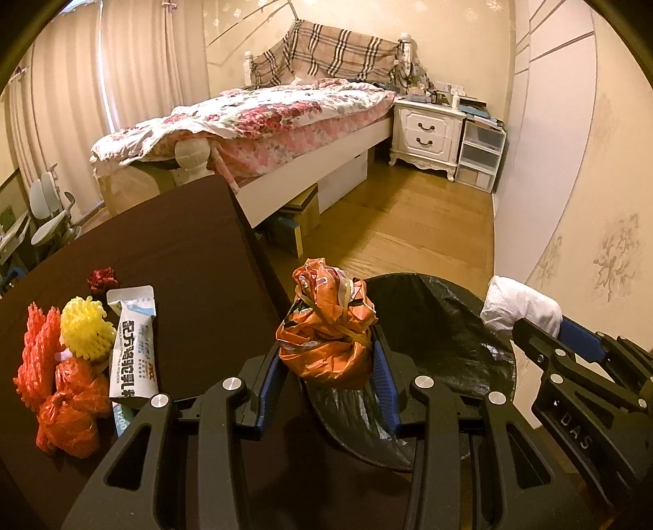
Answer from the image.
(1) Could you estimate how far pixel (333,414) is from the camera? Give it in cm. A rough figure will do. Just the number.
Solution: 23
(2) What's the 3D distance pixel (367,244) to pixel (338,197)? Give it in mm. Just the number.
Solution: 409
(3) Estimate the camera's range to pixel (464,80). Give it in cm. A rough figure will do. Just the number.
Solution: 130
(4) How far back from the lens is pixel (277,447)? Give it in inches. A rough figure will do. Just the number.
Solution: 4
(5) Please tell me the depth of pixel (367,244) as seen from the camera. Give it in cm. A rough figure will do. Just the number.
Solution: 112
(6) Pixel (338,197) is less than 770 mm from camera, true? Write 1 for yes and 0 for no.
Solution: 0
